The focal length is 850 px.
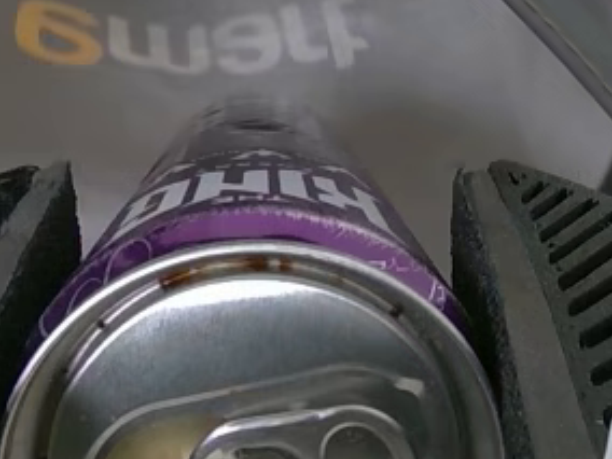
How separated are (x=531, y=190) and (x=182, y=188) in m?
0.045

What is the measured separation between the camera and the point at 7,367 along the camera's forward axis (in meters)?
0.093

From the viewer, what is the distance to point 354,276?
0.299ft

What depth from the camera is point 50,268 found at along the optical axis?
0.356 feet

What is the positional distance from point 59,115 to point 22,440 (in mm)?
274

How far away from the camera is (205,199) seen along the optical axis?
101 mm

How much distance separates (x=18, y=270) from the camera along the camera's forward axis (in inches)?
3.81

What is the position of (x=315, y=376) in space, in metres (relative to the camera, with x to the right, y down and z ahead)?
(0.001, 0.015, 0.090)

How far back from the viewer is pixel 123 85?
0.353m

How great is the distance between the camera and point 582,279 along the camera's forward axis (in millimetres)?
95

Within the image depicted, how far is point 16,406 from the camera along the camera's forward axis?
88 mm

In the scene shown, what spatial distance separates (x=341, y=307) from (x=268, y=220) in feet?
0.042

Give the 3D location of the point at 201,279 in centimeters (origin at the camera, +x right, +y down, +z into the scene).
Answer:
(-1.1, 0.5, 9.0)

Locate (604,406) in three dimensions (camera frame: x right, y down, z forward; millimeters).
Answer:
(26, 15, 75)

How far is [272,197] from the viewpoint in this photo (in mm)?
101
